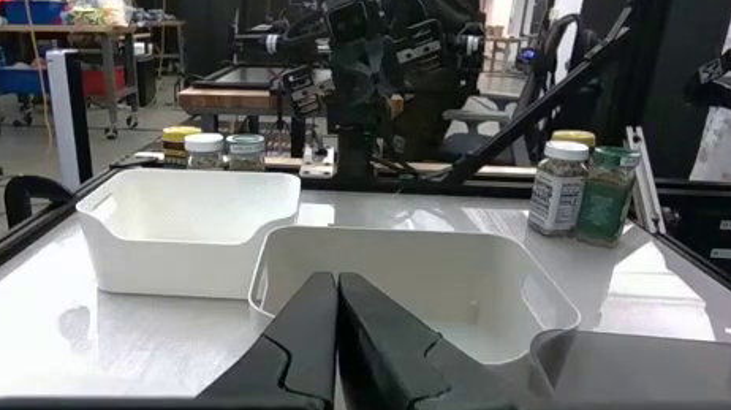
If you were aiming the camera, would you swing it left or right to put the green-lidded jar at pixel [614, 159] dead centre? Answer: right
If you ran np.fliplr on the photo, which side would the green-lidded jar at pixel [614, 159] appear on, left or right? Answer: left
